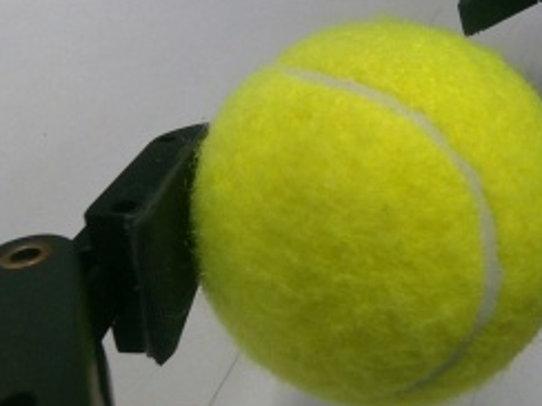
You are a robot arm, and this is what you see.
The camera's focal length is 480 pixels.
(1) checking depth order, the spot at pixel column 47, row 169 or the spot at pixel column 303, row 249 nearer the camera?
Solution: spot at pixel column 303, row 249
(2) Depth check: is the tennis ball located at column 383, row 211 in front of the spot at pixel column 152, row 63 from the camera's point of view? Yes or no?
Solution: Yes.
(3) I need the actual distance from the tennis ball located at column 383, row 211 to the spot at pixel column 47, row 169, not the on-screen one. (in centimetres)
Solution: 20.9
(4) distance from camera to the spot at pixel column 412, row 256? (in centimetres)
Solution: 6.4
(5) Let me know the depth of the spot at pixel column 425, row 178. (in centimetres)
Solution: 6.2
